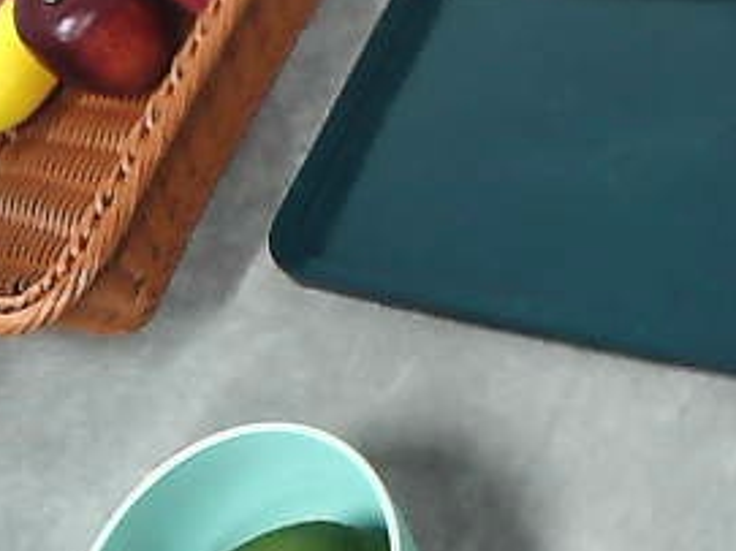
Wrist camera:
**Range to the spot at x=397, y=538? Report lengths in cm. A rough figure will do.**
34 cm

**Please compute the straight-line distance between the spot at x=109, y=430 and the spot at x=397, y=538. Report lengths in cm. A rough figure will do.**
20 cm

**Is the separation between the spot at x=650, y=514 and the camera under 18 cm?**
no

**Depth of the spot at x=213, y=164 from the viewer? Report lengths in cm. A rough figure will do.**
55 cm

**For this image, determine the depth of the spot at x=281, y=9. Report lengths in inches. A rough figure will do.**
22 in

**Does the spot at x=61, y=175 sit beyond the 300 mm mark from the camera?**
yes

